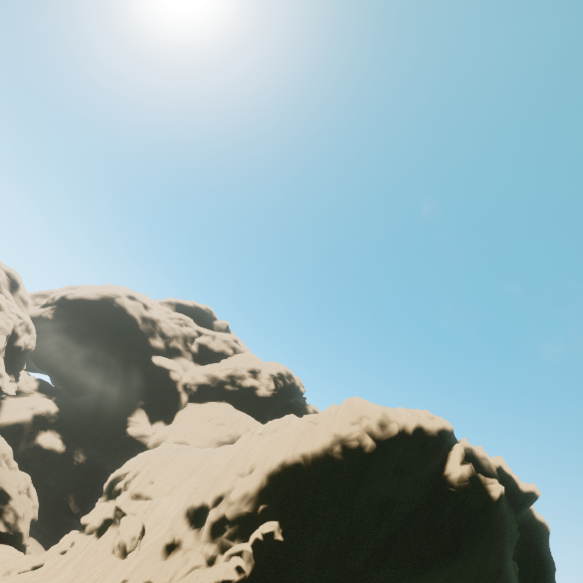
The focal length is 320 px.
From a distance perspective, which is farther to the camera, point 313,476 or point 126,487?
point 126,487

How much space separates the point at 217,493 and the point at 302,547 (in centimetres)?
753

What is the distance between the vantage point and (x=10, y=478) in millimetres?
50775

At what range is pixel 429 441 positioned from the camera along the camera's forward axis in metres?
23.6

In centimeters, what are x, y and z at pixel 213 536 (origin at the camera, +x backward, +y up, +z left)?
(-2159, -1688, 535)

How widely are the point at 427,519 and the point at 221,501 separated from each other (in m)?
13.8

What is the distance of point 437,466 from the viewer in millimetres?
23390

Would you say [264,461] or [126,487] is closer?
[264,461]

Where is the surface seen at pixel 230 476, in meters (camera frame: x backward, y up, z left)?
(-24.12, -14.18, 4.67)

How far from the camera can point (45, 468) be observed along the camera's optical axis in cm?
6932

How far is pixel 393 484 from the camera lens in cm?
2290

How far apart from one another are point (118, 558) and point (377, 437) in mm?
24648

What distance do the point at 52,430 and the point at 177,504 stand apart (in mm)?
67228

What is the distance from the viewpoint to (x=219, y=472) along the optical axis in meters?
25.9

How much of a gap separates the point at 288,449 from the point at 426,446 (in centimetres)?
1016

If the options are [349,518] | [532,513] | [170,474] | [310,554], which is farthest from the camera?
[170,474]

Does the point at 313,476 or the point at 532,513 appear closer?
the point at 313,476

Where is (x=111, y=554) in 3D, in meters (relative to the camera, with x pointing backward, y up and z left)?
(-27.92, -23.48, 15.95)

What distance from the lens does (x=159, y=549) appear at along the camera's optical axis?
2287 centimetres

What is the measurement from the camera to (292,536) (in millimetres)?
18897

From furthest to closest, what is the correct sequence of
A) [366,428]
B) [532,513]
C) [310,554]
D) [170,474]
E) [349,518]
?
1. [170,474]
2. [532,513]
3. [366,428]
4. [349,518]
5. [310,554]

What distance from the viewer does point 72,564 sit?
3065 cm

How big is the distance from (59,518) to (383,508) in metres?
80.3
